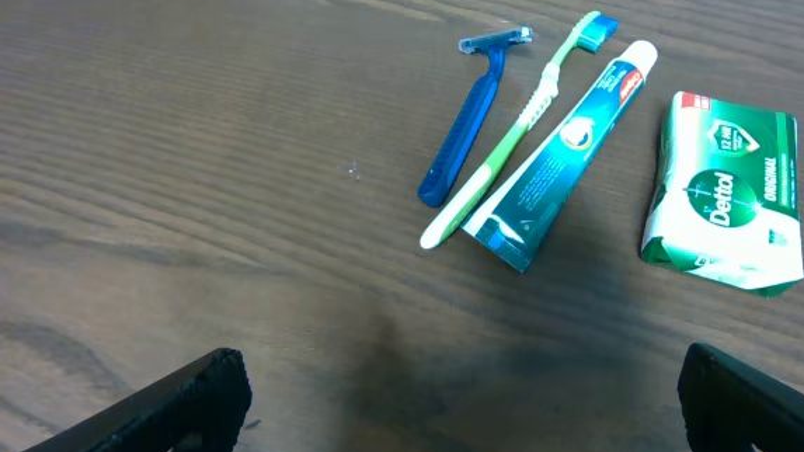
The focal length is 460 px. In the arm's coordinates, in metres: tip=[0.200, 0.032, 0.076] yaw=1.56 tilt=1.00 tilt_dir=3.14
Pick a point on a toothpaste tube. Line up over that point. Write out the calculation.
Toothpaste tube: at (510, 222)
Where the gripper would land: (449, 421)
Offset right in the picture: about 0.025 m
Offset up in the picture: about 0.078 m
Picture right, in the arm's axes = (cos(yaw), sin(yaw)) = (cos(1.56), sin(1.56)) = (0.011, 1.000)
Picture up, in the arm's axes = (-sin(yaw), cos(yaw)) = (-1.000, 0.011)
Move = offset right * picture right + offset up * picture up = 0.025 * (0.011, 1.000) + 0.078 * (-1.000, 0.011) = (-0.078, 0.026) m
Target = tip + move = (0.200, 0.032) + (-0.078, 0.026) = (0.122, 0.058) m
Length of the move = sqrt((-0.078)^2 + 0.026^2) = 0.082 m
Lined up before moving (within 0.02 m)? 0.082 >= 0.02, so no
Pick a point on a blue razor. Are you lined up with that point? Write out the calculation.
Blue razor: at (491, 44)
Where the gripper would land: (449, 421)
Offset right in the picture: about 0.022 m
Offset up in the picture: about 0.203 m
Picture right, in the arm's axes = (cos(yaw), sin(yaw)) = (cos(1.56), sin(1.56)) = (0.011, 1.000)
Picture up, in the arm's axes = (-sin(yaw), cos(yaw)) = (-1.000, 0.011)
Move = offset right * picture right + offset up * picture up = 0.022 * (0.011, 1.000) + 0.203 * (-1.000, 0.011) = (-0.203, 0.024) m
Target = tip + move = (0.200, 0.032) + (-0.203, 0.024) = (-0.003, 0.056) m
Length of the move = sqrt((-0.203)^2 + 0.024^2) = 0.204 m
Lined up (within 0.02 m)? 0.204 >= 0.02, so no
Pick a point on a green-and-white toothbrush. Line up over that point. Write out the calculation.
Green-and-white toothbrush: at (594, 30)
Where the gripper would land: (449, 421)
Offset right in the picture: about 0.083 m
Offset up in the picture: about 0.210 m
Picture right, in the arm's axes = (cos(yaw), sin(yaw)) = (cos(1.56), sin(1.56)) = (0.011, 1.000)
Picture up, in the arm's axes = (-sin(yaw), cos(yaw)) = (-1.000, 0.011)
Move = offset right * picture right + offset up * picture up = 0.083 * (0.011, 1.000) + 0.210 * (-1.000, 0.011) = (-0.209, 0.085) m
Target = tip + move = (0.200, 0.032) + (-0.209, 0.085) = (-0.009, 0.117) m
Length of the move = sqrt((-0.209)^2 + 0.085^2) = 0.226 m
Lined up before moving (within 0.02 m)? 0.226 >= 0.02, so no
